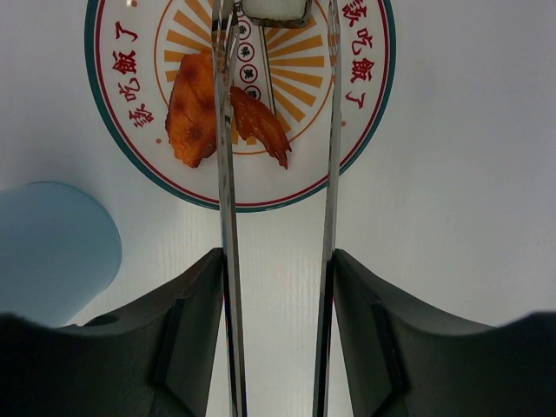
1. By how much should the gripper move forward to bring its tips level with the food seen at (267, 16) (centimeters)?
~14.4 centimeters.
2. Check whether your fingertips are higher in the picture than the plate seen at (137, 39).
No.
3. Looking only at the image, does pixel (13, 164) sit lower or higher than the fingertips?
Higher.
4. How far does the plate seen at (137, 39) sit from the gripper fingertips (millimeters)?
~183 millimeters.
